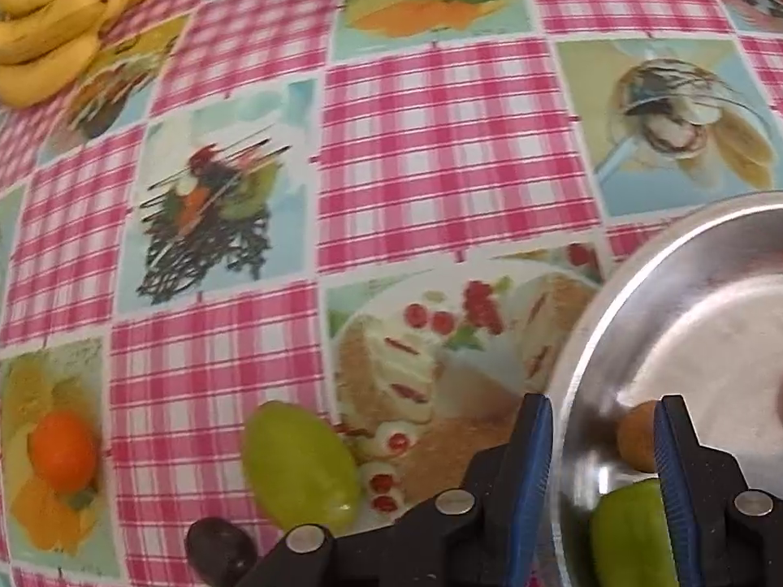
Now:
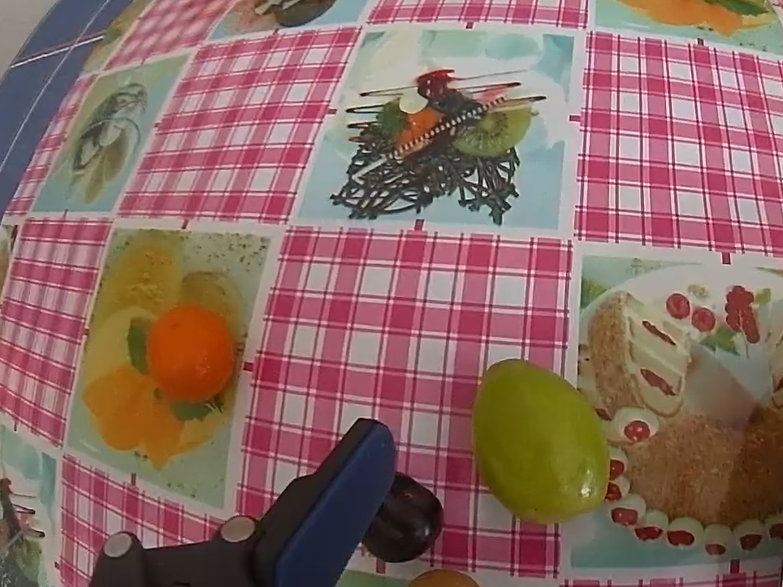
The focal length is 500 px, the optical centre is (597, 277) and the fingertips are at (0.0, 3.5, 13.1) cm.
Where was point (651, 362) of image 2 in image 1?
[399, 375]
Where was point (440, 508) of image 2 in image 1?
[253, 542]
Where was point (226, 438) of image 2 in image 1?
[107, 517]
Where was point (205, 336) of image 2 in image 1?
[65, 436]
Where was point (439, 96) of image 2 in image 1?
[206, 172]
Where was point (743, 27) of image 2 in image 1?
[481, 15]
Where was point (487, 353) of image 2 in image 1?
[264, 398]
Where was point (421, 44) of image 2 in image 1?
[191, 125]
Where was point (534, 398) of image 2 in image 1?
[274, 432]
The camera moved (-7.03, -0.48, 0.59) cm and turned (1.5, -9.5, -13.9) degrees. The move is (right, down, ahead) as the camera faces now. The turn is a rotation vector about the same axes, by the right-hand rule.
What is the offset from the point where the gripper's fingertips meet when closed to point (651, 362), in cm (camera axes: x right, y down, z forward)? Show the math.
Same point in image 1: (399, 375)
Lens distortion: too large to triangulate
Depth by eye: about 17.5 cm
Right of the camera = (x - centre x) * depth / focal length = (651 - 597) * 17.5 / 500 = 1.9 cm
Down from the camera = (y - centre y) * depth / focal length = (362 - 277) * 17.5 / 500 = 3.0 cm
Offset = (right, down, depth) - fingertips = (1.9, 3.0, 17.5) - (0.0, 3.5, 13.1) = (1.9, -0.5, 4.4) cm
Would the fingertips close on that exact spot? no
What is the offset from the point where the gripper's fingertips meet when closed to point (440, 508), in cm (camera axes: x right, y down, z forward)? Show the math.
Same point in image 1: (253, 542)
Lens distortion: too large to triangulate
Depth by eye: about 13.6 cm
Right of the camera: about -4.8 cm
Down from the camera: about 7.1 cm
Offset = (right, down, depth) - fingertips = (-4.8, 7.1, 13.6) - (0.0, 3.5, 13.1) = (-4.8, 3.6, 0.5) cm
Would the fingertips close on that exact spot? no
